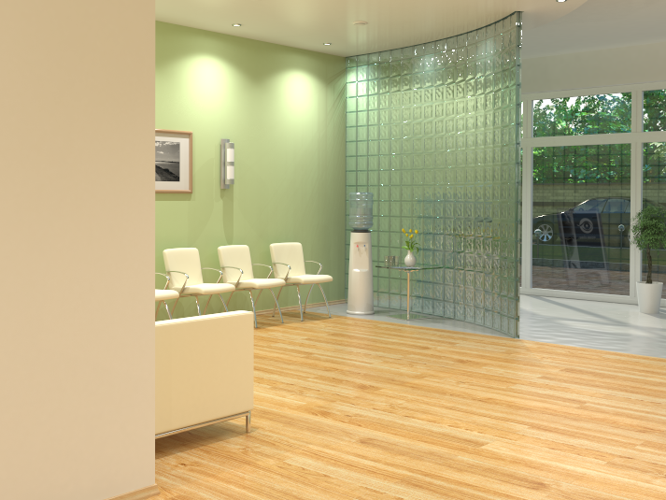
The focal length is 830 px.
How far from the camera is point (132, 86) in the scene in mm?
3847

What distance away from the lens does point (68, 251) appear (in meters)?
3.65

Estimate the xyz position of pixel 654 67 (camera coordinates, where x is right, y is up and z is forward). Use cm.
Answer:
(426, 242, 1096)

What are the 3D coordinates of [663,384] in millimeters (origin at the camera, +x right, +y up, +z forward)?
(2566, -1041, 6536)

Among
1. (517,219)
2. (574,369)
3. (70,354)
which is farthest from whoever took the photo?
(517,219)

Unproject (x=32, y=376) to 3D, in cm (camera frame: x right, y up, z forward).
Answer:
(-129, -54, 355)

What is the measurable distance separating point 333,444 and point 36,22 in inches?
112

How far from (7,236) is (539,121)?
32.9 ft

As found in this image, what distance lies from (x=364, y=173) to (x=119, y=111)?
291 inches

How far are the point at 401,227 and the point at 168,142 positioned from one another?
323cm

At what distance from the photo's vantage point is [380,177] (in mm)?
10838

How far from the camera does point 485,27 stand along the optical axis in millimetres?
9146

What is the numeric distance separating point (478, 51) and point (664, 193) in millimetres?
3620

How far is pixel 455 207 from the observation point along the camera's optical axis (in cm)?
980

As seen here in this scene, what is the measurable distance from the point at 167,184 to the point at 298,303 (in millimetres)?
2561

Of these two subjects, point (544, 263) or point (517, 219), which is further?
point (544, 263)

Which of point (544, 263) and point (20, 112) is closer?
point (20, 112)

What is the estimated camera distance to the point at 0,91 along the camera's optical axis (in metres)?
3.37

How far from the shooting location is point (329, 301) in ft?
36.6

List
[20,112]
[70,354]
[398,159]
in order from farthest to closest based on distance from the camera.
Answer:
[398,159]
[70,354]
[20,112]

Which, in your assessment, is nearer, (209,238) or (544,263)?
(209,238)

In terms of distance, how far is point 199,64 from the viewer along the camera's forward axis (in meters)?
9.30

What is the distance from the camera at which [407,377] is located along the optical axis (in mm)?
6733
